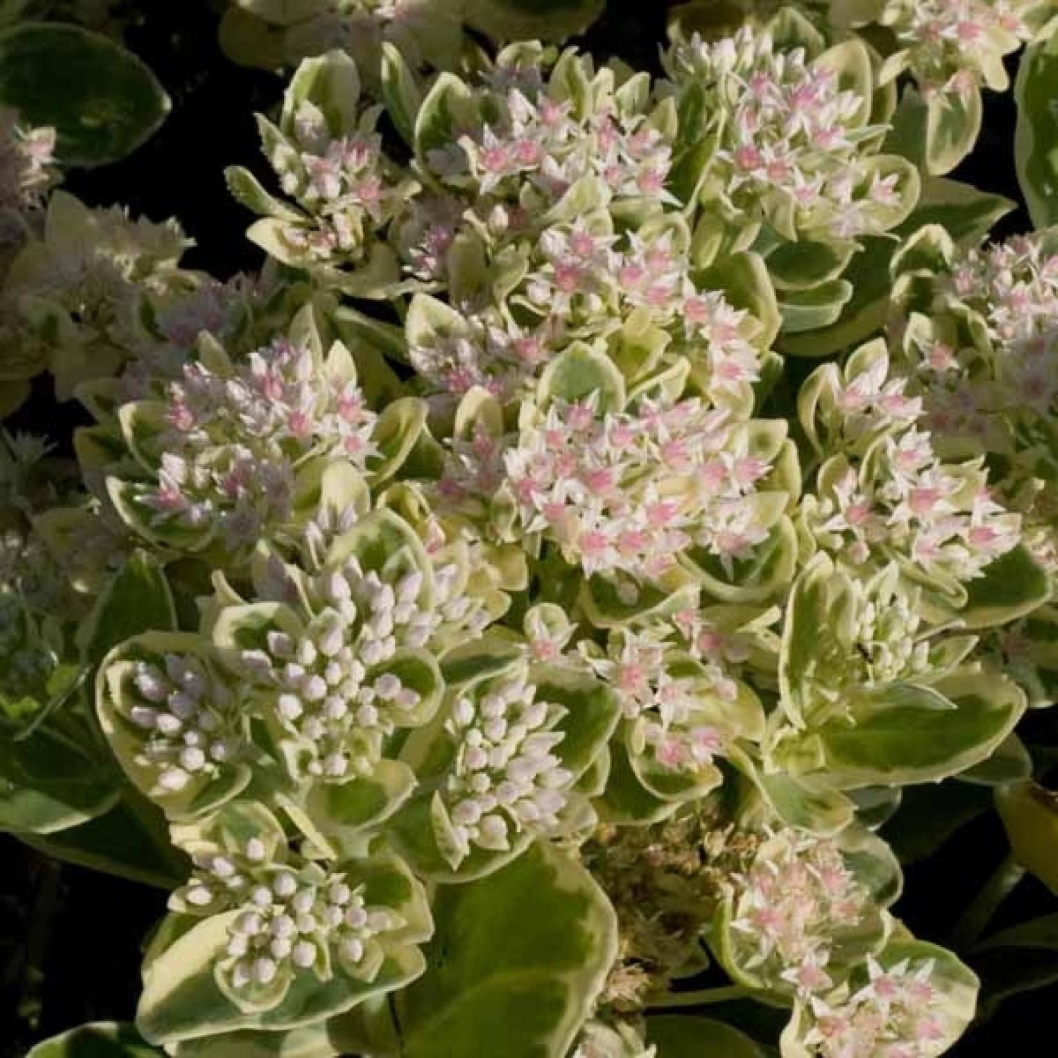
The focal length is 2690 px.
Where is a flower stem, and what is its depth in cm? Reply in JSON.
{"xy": [700, 998], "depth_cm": 44.3}
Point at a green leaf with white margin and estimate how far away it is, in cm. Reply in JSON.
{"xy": [306, 993], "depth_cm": 39.7}
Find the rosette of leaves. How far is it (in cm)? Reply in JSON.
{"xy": [249, 448], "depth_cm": 41.2}
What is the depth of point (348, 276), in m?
0.446
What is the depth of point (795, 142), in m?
0.453
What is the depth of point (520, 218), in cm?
43.4
